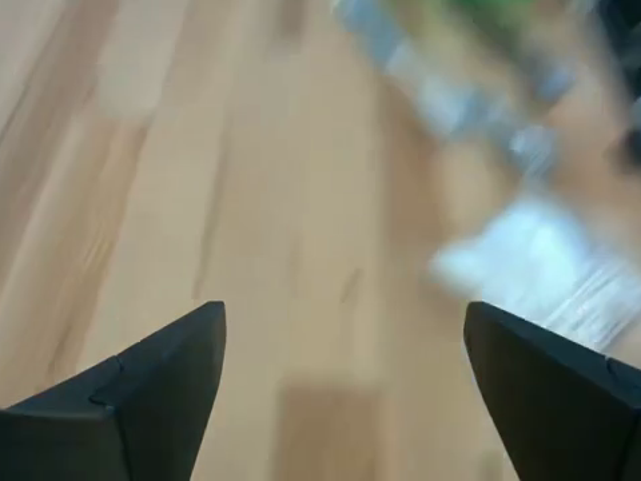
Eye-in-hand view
Of the two, pixel [294, 198] and pixel [550, 416], which one is farther back?

Pixel [294, 198].

Of the two, pixel [250, 206] and pixel [31, 306], which one is farther back?

Pixel [250, 206].

Of the two, pixel [493, 381] and pixel [243, 258], which one is farther back?

Pixel [243, 258].

If I'm looking through this camera, how far away is pixel [172, 426], in m?

Approximately 0.072m.

Please give distance of pixel [294, 198] from pixel [493, 381]. Measure in m.

Approximately 0.168m.

How far is pixel [550, 416] to pixel [243, 258], in m?

Approximately 0.167m.

